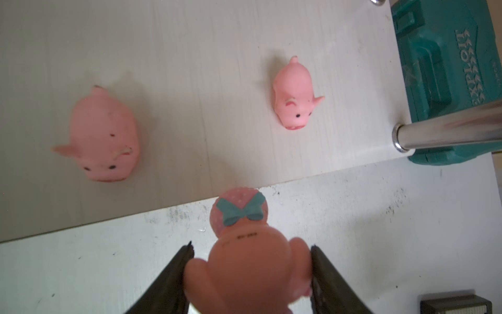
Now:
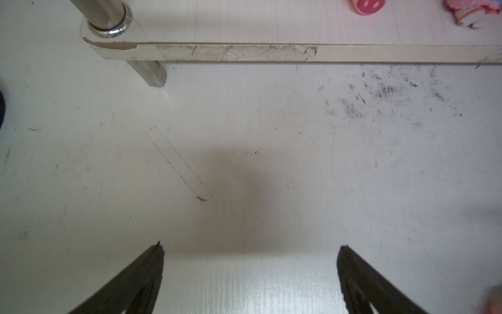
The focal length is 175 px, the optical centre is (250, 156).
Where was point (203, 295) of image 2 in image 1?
out of view
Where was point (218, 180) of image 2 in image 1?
out of view
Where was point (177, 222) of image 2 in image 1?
out of view
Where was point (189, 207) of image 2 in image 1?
out of view
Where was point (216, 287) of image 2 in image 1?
out of view
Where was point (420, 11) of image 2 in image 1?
[188, 158]
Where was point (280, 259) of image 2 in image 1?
out of view
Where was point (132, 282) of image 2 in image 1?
on the gripper
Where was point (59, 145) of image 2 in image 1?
out of view
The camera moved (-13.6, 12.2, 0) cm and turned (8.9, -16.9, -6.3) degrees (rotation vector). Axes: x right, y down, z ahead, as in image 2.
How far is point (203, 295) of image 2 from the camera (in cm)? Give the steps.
Match in image 1: out of view, so can't triangulate
Estimated depth ≈ 14.7 cm
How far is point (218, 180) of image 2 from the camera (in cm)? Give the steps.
Match in image 1: out of view, so can't triangulate
Estimated depth ≈ 16.8 cm
